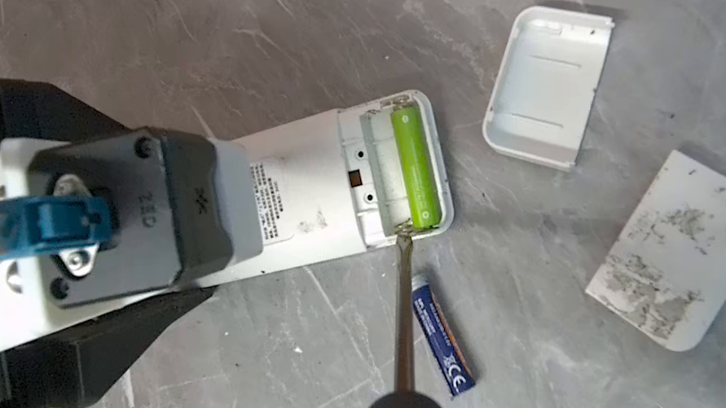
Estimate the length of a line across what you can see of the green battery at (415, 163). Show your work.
Actual span ≈ 4.5 cm
Edges: (404, 105), (428, 228)
Span in the image = √((428 − 404)² + (228 − 105)²) = 125 px
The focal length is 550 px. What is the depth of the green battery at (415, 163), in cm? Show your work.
Depth = focal length × actual span ÷ span in the image = 550 × 4.5 ÷ 125 = 19.8 cm
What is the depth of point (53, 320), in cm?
11.4
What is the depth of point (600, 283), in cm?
18.5
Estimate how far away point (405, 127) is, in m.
0.21
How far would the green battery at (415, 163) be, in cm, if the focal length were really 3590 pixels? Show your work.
Depth = focal length × actual span ÷ span in the image = 3590 × 4.5 ÷ 125 = 129.2 cm
